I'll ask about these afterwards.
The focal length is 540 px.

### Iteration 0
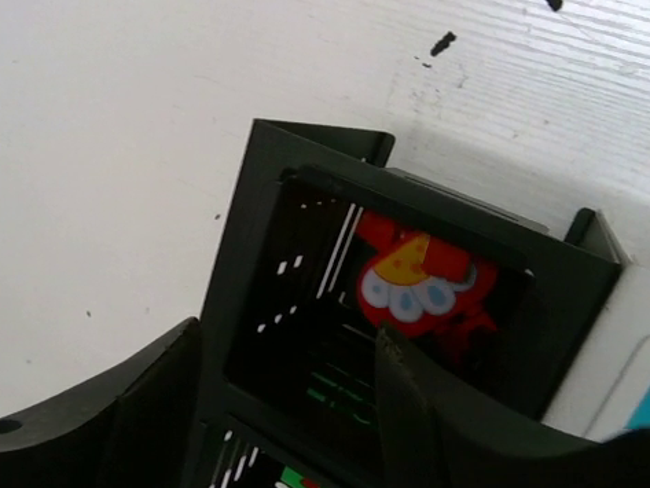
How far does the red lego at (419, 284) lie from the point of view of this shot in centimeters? 21.8 cm
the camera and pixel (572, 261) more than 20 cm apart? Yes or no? no
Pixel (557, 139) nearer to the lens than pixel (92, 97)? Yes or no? yes
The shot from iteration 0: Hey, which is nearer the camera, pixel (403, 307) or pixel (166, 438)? pixel (166, 438)
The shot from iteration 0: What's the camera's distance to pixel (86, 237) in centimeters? 37.9 cm

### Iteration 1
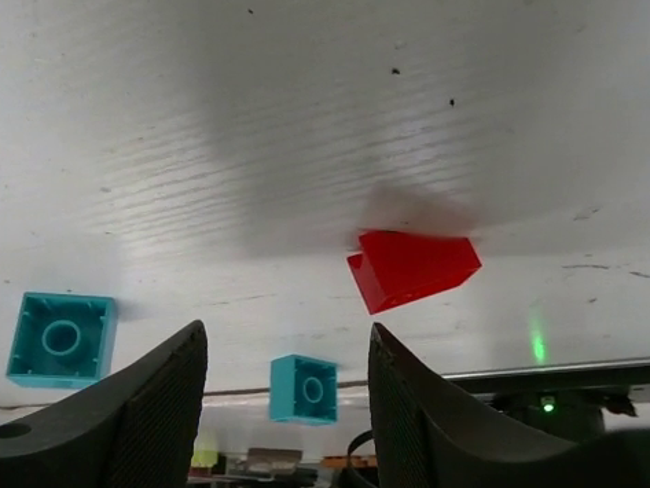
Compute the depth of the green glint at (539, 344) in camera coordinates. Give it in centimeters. 26.3 cm

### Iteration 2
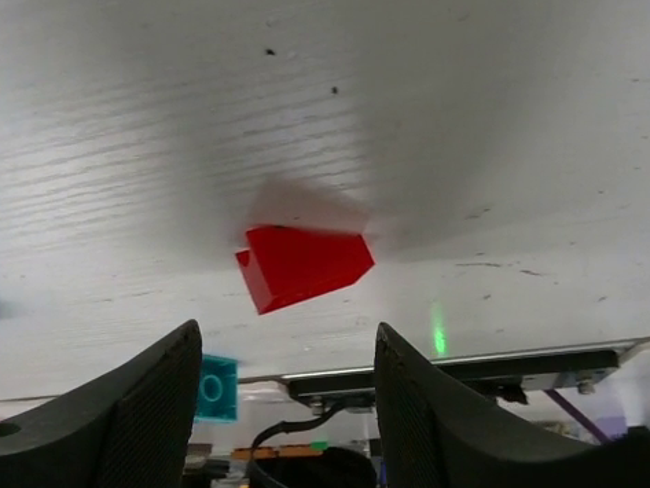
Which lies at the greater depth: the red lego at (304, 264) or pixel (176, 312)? pixel (176, 312)
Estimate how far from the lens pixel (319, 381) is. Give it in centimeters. 34.5 cm
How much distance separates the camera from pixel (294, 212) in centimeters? 13.7 cm
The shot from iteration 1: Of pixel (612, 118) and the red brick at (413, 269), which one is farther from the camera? the red brick at (413, 269)
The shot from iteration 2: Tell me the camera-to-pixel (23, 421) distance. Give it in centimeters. 7.8 cm

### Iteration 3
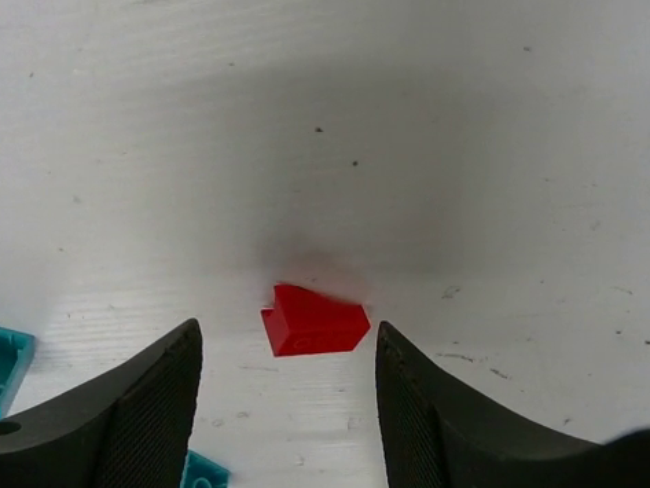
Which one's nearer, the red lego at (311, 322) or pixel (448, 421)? pixel (448, 421)
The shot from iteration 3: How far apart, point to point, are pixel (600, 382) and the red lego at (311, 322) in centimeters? 13.1 cm
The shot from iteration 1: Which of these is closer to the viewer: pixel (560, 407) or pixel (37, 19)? pixel (37, 19)
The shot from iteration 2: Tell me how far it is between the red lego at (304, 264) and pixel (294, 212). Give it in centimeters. 1.5 cm
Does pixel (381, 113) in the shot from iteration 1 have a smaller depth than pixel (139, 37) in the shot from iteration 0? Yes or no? yes
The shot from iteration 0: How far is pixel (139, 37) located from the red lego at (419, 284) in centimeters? 24.0 cm
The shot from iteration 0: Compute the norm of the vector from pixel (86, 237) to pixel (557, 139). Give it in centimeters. 30.8 cm
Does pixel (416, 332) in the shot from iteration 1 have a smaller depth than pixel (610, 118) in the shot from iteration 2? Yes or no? no
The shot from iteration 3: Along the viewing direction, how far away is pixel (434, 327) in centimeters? 20.0 cm
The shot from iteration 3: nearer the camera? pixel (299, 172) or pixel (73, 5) pixel (73, 5)
